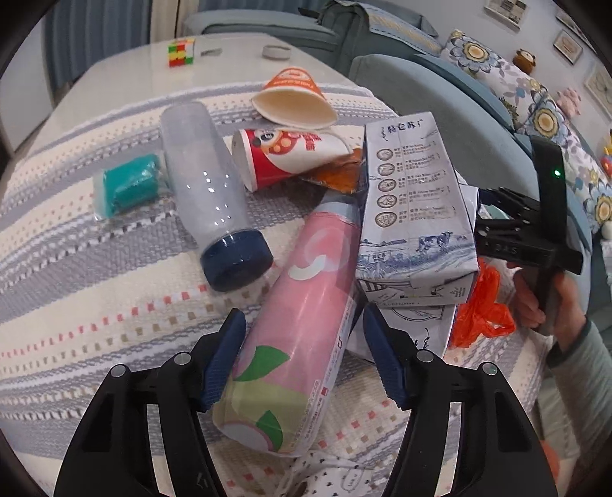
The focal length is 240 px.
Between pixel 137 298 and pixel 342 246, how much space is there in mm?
132

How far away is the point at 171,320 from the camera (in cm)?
12.3

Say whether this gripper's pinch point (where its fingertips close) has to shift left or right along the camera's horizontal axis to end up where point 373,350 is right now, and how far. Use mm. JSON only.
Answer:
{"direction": "right", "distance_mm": 29}

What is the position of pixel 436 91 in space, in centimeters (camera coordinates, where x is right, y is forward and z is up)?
(50.4, 64.6, 62.6)

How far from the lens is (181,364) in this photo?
6.6cm

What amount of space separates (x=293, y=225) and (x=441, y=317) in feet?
0.40

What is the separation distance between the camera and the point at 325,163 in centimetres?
17.9

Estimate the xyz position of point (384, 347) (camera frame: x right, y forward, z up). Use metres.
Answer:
(0.030, 0.082, -0.036)

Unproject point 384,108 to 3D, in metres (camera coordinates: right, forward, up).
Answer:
(0.147, 0.365, 0.270)

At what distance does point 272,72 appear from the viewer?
0.35 meters

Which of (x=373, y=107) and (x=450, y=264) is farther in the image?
(x=373, y=107)

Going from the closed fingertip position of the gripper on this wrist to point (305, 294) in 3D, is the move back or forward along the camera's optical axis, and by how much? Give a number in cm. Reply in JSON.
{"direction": "back", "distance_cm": 2.7}

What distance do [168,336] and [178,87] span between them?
0.37 meters

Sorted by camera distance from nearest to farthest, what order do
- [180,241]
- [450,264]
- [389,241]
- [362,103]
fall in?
[450,264] < [389,241] < [180,241] < [362,103]

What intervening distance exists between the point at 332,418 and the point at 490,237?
0.570ft

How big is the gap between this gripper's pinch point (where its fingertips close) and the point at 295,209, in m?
0.09

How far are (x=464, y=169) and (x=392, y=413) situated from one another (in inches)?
34.48

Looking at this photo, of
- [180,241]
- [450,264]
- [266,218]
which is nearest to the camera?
[450,264]

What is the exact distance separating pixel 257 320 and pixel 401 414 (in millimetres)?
121

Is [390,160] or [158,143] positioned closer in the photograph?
[390,160]

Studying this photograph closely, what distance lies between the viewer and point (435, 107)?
2.202ft

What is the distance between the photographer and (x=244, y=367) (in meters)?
0.08

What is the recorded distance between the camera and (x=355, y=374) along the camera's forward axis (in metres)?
0.13

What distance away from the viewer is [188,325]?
12.5 centimetres

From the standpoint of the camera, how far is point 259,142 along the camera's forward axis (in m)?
0.15

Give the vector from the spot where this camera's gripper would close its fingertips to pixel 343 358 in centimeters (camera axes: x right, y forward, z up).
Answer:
(2.4, 0.8, -3.3)

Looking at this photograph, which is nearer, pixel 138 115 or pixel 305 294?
pixel 305 294
